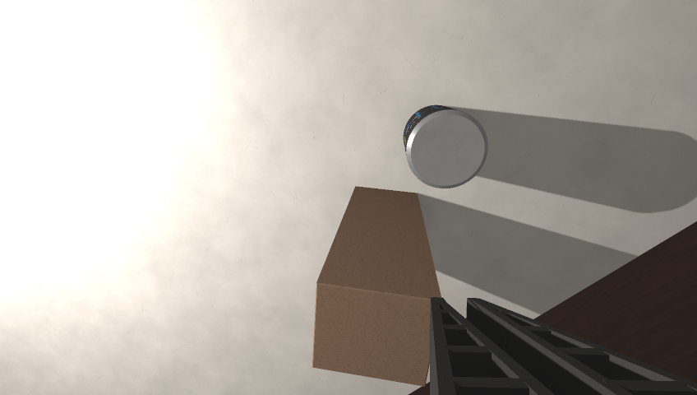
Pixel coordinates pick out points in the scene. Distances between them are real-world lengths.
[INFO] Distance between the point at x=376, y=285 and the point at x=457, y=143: 0.16 meters
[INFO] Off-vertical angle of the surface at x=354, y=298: 90°
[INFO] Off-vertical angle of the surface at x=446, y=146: 90°
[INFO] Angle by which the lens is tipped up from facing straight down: 20°
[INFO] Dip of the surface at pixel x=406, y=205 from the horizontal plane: 90°
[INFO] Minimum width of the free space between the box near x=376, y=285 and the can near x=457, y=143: 0.04 meters
